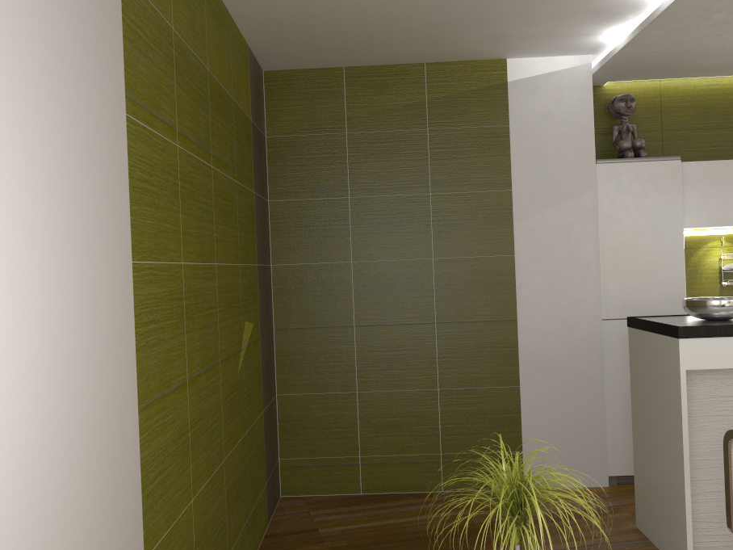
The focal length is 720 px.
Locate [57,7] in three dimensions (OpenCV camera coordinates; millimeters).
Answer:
(-687, -594, 1576)

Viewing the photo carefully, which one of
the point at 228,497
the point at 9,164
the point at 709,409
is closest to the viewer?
the point at 9,164

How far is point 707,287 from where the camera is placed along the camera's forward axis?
504 centimetres

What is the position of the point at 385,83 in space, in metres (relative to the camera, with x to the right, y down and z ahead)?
(0.12, -1.23, 4.59)

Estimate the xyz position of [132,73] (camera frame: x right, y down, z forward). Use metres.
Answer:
(-0.68, -0.58, 2.06)

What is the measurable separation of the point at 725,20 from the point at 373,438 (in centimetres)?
312

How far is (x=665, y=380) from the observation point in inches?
134

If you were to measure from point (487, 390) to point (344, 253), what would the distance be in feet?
4.17

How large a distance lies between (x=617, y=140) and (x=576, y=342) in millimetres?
1507

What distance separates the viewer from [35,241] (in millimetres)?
1430

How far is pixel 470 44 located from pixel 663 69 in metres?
1.39

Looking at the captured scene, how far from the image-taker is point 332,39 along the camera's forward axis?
4028 millimetres

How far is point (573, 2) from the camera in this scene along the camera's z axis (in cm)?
362

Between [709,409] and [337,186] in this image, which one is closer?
[709,409]

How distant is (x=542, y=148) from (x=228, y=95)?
2.13 meters

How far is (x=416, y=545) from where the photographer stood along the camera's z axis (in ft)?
12.3

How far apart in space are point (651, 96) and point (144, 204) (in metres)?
4.07

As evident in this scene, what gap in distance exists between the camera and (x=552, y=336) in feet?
15.1

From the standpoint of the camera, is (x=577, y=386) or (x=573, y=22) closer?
(x=573, y=22)

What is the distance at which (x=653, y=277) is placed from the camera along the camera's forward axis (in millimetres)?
4581

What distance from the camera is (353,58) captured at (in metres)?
4.42

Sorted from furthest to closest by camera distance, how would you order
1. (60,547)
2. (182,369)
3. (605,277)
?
(605,277) > (182,369) > (60,547)

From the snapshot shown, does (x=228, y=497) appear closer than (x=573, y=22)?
Yes
